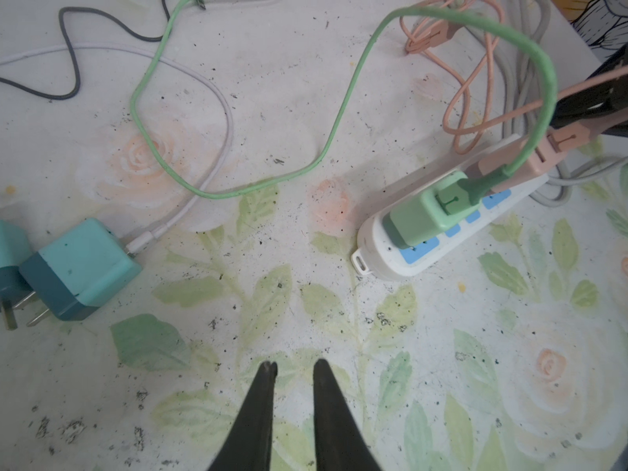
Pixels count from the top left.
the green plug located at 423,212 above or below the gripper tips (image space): Above.
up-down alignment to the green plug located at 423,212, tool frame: Up 22 mm.
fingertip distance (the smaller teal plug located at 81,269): 138 mm.
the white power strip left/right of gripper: Right.
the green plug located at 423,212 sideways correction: Right 81 mm.
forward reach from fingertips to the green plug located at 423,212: 86 mm.
